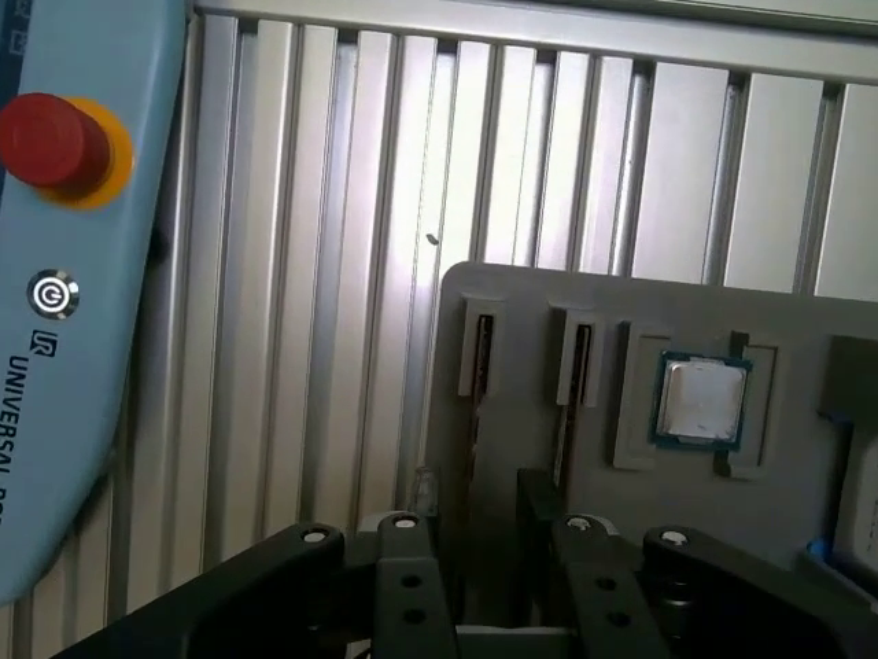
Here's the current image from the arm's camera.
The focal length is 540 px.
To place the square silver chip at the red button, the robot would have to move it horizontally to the left in the image.
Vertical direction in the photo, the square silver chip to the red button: up.
